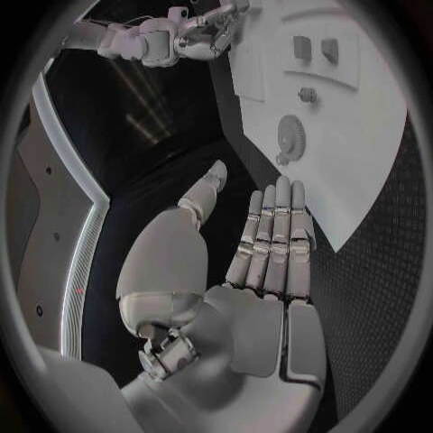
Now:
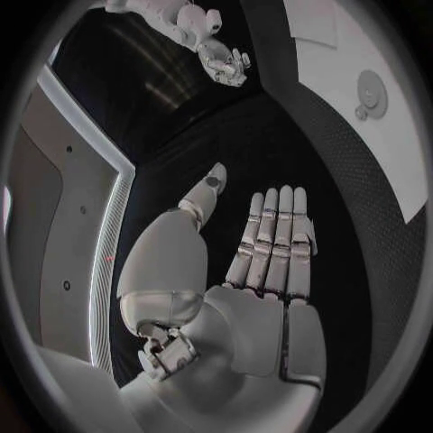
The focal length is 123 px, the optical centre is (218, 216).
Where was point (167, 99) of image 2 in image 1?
[147, 134]
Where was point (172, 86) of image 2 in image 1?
[154, 120]
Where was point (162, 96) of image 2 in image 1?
[142, 130]
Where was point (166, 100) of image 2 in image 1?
[146, 135]
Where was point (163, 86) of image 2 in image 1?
[144, 119]
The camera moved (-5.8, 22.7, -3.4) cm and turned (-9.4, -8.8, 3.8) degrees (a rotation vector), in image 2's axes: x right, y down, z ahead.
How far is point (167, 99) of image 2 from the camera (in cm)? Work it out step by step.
Match in image 1: (147, 134)
Lens distortion: too large to triangulate
Depth by eye ≈ 105.8 cm
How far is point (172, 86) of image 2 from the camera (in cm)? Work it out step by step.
Match in image 1: (154, 120)
Lens distortion: too large to triangulate
Depth by eye ≈ 96.8 cm
